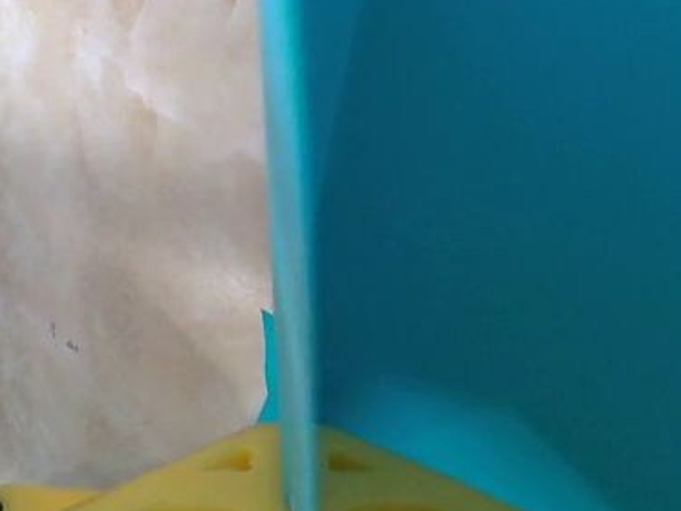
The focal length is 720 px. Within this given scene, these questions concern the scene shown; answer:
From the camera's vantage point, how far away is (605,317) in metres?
0.095

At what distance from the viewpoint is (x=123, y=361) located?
0.177 m

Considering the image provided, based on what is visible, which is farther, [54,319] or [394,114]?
[54,319]

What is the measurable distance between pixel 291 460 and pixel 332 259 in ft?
0.147

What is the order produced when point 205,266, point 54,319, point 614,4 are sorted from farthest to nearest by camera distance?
point 54,319
point 205,266
point 614,4

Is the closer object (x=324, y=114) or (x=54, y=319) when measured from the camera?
(x=324, y=114)

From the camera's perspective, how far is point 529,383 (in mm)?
103

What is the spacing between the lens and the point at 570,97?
0.090 metres

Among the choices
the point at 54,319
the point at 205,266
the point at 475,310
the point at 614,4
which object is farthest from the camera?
the point at 54,319

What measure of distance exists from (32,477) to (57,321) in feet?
0.211

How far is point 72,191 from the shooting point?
176mm

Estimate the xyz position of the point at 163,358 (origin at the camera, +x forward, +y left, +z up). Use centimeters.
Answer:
(16.5, 4.1, -2.3)

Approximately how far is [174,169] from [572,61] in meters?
0.087

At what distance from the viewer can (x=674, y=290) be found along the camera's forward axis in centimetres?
8.9

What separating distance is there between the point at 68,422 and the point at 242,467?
5.50 inches

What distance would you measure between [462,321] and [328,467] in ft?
0.115

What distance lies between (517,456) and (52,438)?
0.505ft

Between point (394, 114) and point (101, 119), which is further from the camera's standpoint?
point (101, 119)

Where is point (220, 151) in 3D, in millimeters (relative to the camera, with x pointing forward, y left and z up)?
(138, 23, 20)

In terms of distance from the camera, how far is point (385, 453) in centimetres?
8.3

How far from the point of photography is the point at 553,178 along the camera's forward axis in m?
0.094

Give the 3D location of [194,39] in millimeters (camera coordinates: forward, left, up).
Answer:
(135, 28, 42)

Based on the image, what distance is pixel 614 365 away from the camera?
95 millimetres
